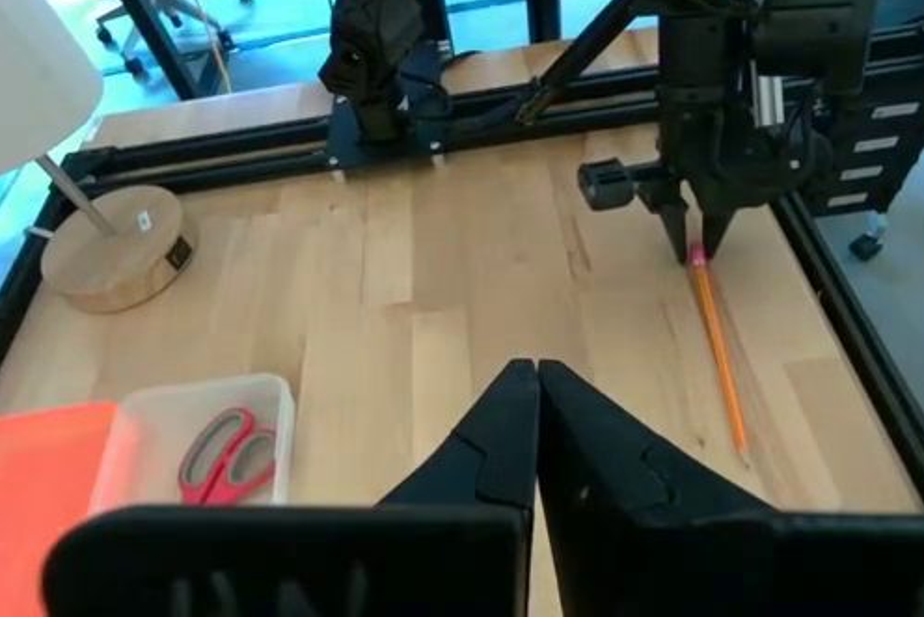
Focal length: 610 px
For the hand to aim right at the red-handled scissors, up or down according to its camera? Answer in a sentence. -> For the jaws to point directly at the red-handled scissors, the camera frame direction is down.
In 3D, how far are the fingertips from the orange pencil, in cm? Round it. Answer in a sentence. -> Measured from the fingertips, the orange pencil is 44 centimeters away.
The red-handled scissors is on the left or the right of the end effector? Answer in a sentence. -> In this image, the red-handled scissors sits on the gripper's left.
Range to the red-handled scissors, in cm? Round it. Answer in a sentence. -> The estimated depth of the red-handled scissors from the camera is 44 centimeters.
